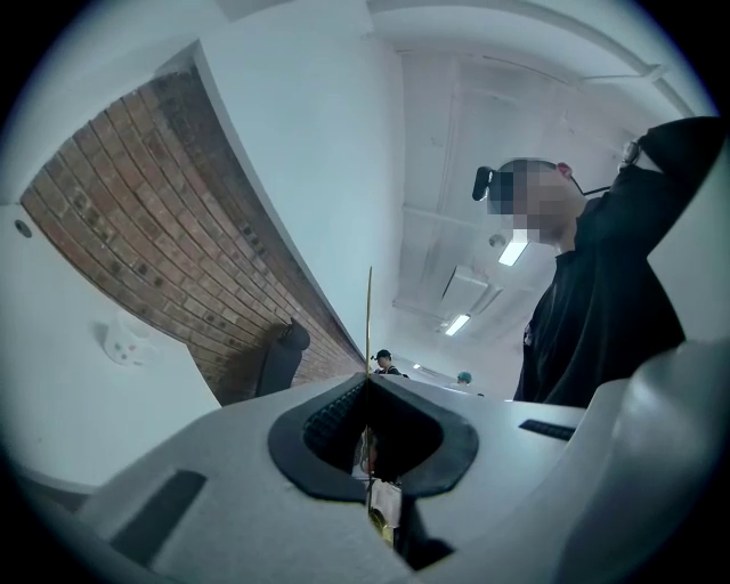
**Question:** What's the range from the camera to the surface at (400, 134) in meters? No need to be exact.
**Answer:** 1.5

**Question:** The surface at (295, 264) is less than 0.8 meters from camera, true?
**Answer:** no

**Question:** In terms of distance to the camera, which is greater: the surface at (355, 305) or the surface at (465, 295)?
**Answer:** surface at (465, 295)

